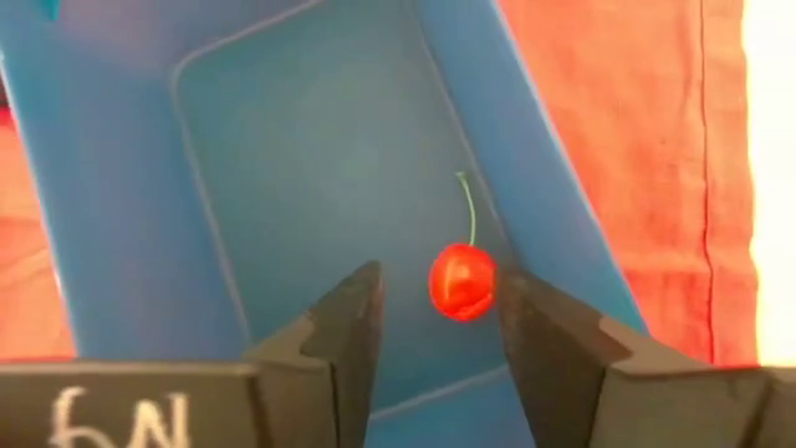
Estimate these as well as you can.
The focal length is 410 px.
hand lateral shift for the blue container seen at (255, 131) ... left: 0.071 meters
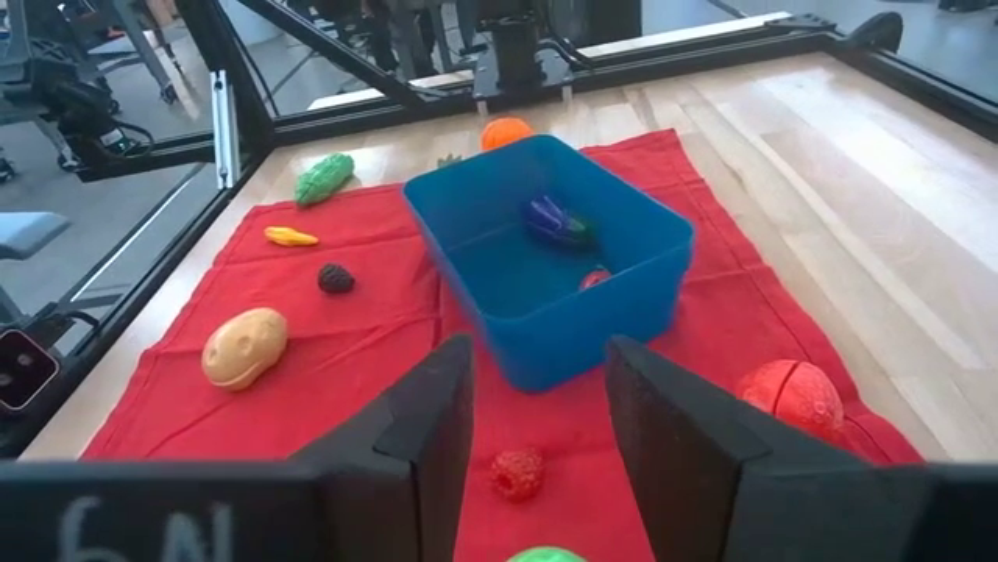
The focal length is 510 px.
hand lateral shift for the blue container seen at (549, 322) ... right: 0.015 meters
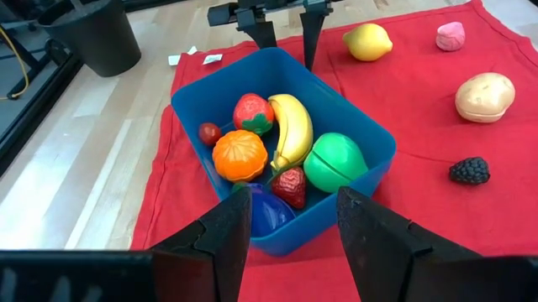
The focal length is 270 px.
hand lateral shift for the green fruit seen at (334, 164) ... right: 0.039 meters
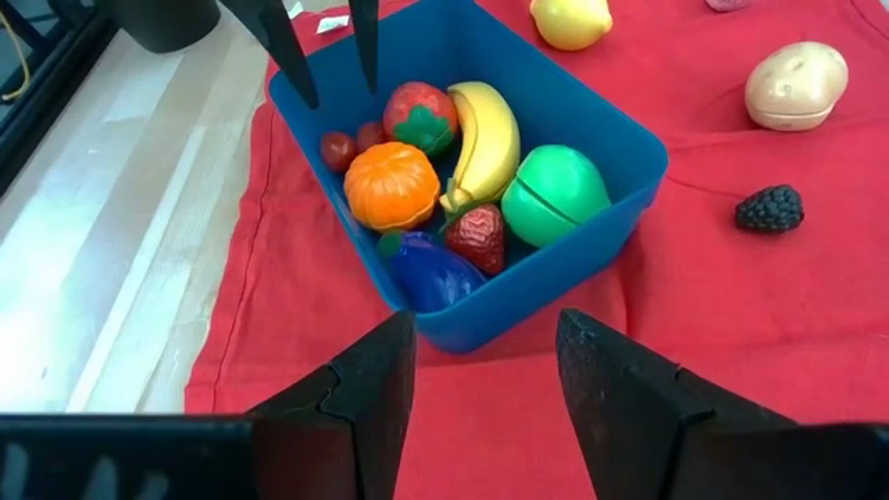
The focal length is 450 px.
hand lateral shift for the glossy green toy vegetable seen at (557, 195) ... right: 0.038 meters
